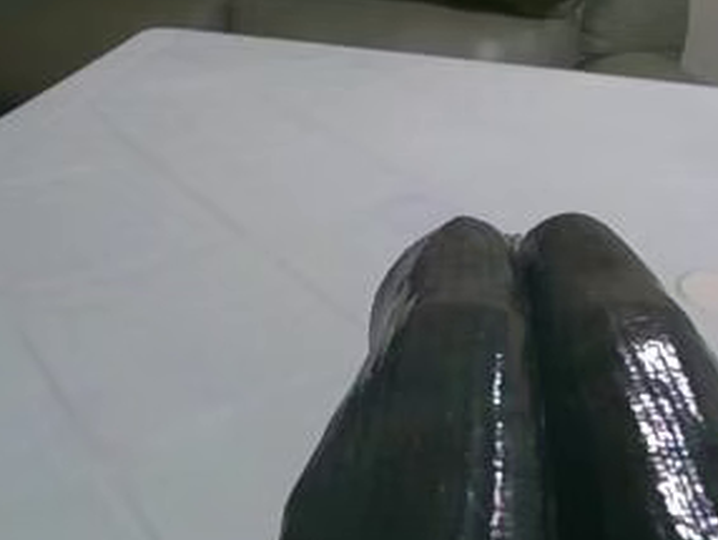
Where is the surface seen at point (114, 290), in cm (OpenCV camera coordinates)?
(-9.2, 0.7, 39.3)

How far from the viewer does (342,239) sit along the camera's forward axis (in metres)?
0.451

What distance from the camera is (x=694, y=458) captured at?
0.207ft

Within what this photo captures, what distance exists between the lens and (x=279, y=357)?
0.357 m

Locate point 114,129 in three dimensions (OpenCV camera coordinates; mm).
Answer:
(-134, -79, 570)

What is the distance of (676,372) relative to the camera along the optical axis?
68 millimetres

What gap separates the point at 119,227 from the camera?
0.446 m

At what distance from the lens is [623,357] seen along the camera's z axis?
6.9cm

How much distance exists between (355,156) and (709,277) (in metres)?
0.208

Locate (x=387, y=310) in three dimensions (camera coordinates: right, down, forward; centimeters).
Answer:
(0.3, 0.3, 8.7)

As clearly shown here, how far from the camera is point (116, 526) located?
0.902ft

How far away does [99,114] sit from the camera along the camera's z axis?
0.596m

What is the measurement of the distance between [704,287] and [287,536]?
0.394 m

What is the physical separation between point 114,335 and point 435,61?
21.83 inches

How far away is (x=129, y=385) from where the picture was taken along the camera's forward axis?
33.5cm

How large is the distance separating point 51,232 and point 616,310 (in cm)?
39.0
